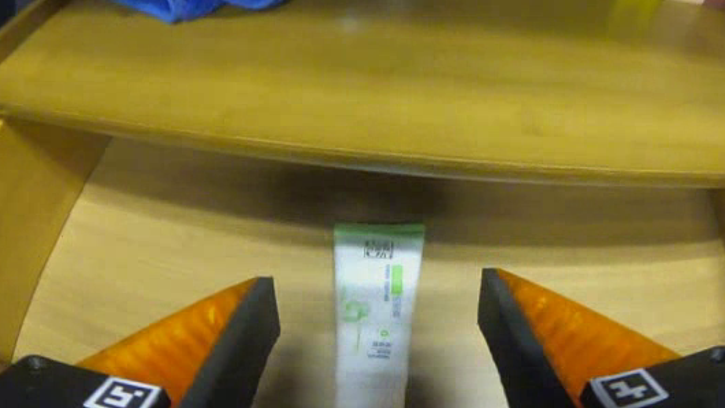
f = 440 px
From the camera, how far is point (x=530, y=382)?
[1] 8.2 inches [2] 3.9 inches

2

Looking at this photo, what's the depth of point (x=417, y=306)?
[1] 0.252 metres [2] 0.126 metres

1

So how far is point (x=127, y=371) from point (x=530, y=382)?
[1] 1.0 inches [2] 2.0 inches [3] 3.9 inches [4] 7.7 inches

3

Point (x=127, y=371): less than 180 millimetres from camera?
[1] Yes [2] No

1

